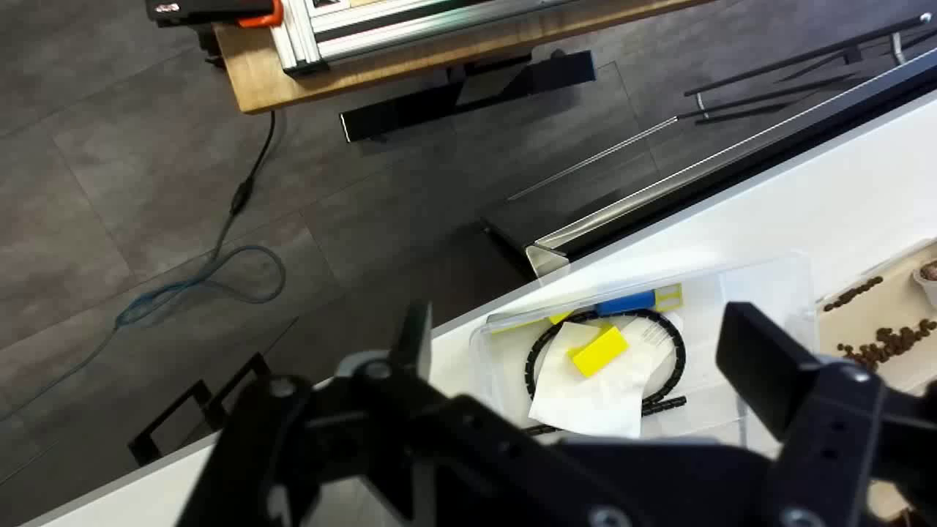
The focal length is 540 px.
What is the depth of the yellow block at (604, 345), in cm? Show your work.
True size ≈ 6.0 cm
Opposite edges: (576, 365), (621, 334)
Apparent size = sqrt((621 - 576)^2 + (365 - 334)^2) = 55 px
Depth = focal length * true size / apparent size = 540 * 6.0 / 55 = 58.9 cm
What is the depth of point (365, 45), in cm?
54.0
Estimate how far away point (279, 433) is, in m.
0.094
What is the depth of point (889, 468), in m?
0.114
